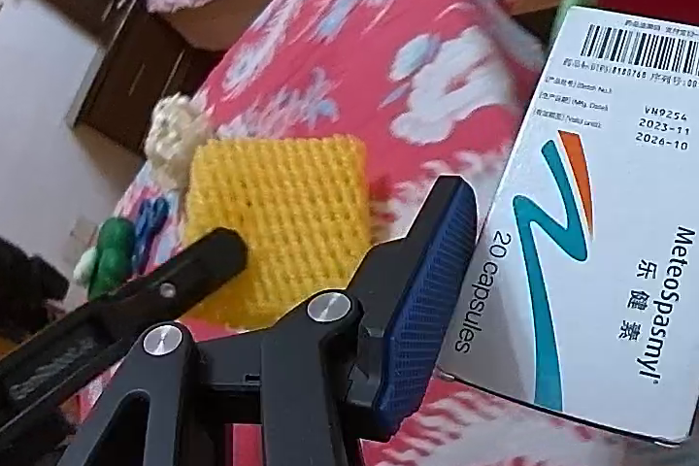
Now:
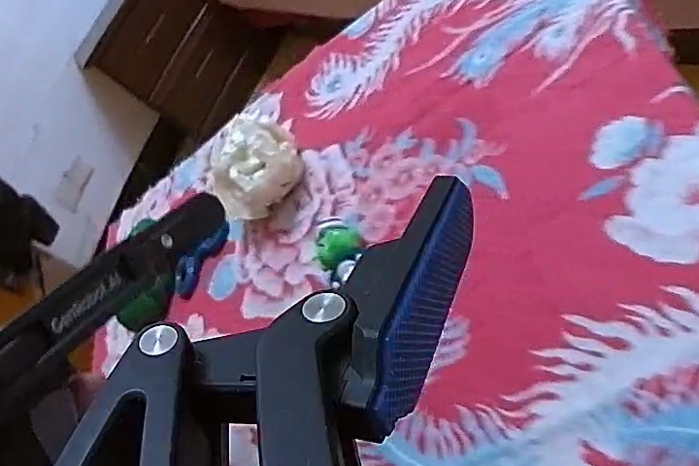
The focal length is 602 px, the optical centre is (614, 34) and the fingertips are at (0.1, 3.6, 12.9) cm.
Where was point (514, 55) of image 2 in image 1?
[354, 10]
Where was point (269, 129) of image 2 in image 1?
[185, 108]
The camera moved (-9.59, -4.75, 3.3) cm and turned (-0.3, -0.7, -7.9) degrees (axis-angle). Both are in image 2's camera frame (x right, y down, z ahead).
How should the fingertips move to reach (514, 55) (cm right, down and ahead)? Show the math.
Match in image 1: (354, 10)
Lens distortion: too large to triangulate
Depth by eye ≈ 30.3 cm
Right of the camera = (x - centre x) * depth / focal length = (514 - 614) * 30.3 / 602 = -5.0 cm
Down from the camera = (y - centre y) * depth / focal length = (55 - 34) * 30.3 / 602 = 1.1 cm
From the fingertips = (right, down, depth) - fingertips = (-5.0, 1.1, 30.3) - (0.1, 3.6, 12.9) = (-5.1, -2.5, 17.4) cm
Between the fingers? no
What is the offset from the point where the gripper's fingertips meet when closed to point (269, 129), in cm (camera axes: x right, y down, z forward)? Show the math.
Match in image 1: (185, 108)
Lens distortion: too large to triangulate
Depth by eye ≈ 30.7 cm
Right of the camera ≈ -20.1 cm
Down from the camera ≈ 5.5 cm
From the fingertips = (right, down, depth) - fingertips = (-20.1, 5.5, 30.7) - (0.1, 3.6, 12.9) = (-20.2, 1.9, 17.8) cm
Between the fingers? no
